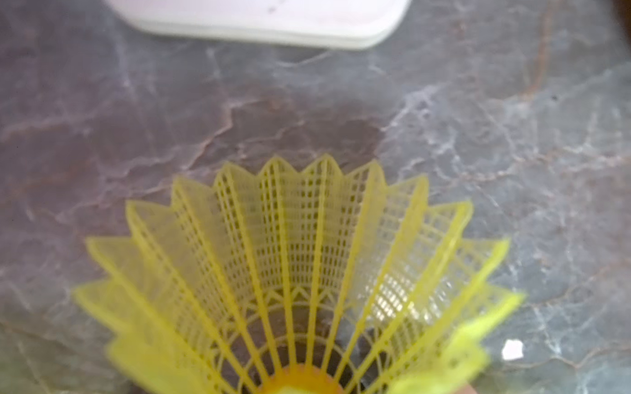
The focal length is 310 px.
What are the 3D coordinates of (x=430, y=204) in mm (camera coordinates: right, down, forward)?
(31, 2, 87)

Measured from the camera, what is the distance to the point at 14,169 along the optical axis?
7.7 cm

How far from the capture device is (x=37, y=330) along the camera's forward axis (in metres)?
0.08

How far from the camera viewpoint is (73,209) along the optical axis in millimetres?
80

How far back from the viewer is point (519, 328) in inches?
3.74

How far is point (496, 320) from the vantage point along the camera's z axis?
9.4 cm

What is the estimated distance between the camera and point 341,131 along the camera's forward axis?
3.23 inches

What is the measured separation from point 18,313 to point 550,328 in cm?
16.0

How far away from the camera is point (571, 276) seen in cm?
9.4

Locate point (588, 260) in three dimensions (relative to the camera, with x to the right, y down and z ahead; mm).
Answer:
(80, 18, 93)

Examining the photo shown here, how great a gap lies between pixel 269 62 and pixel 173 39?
0.02 m

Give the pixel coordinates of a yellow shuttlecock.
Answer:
(293, 274)

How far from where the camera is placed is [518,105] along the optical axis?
0.278ft

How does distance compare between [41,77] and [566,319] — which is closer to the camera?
[41,77]

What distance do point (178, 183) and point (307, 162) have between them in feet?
0.11

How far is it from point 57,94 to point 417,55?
9.0 centimetres
